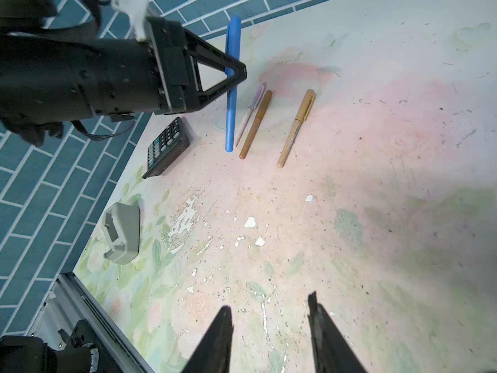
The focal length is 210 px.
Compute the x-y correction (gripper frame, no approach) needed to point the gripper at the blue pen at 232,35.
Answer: You'd move 3.3cm left and 12.7cm up.
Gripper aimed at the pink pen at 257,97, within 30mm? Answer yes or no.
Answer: No
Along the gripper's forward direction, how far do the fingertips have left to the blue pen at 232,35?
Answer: 19.7cm along the approach axis.
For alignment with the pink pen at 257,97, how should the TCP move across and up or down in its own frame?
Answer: Go 1.5cm left and 6.1cm up.
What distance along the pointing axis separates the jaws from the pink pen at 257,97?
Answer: Approximately 40.1cm.
